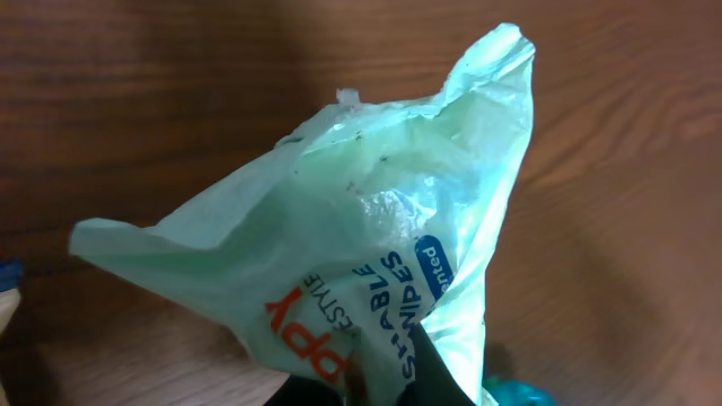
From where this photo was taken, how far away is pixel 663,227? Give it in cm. 30.0 centimetres
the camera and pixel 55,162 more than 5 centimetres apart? Yes
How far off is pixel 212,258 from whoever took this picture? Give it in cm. 8.9 centimetres
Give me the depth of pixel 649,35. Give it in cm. 33.9 centimetres
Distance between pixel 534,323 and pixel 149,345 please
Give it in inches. 7.6 inches
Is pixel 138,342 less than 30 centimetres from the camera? Yes
